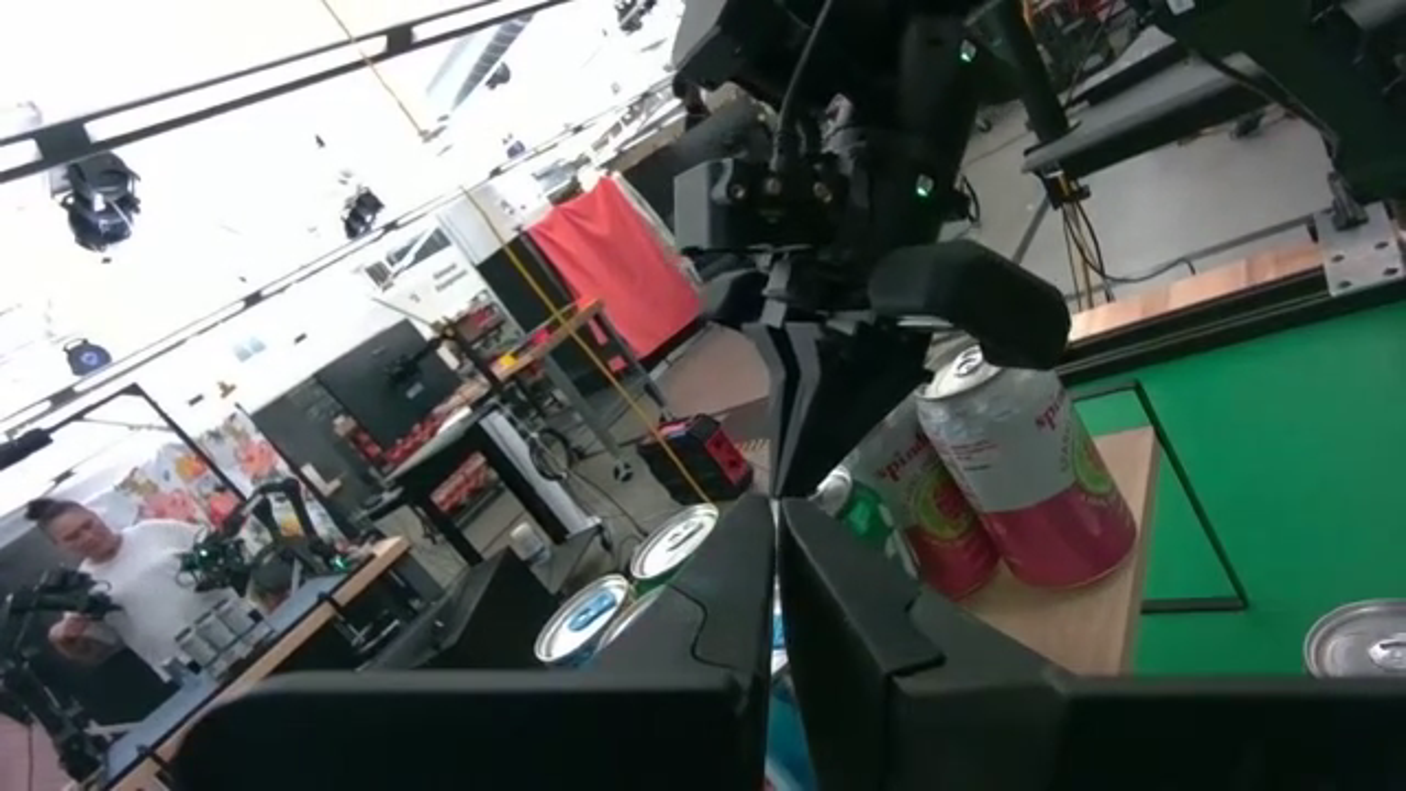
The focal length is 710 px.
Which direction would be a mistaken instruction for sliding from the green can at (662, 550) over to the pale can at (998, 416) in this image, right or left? left
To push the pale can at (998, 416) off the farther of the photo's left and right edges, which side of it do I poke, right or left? right
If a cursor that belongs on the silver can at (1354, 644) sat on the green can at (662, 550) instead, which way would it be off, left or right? left
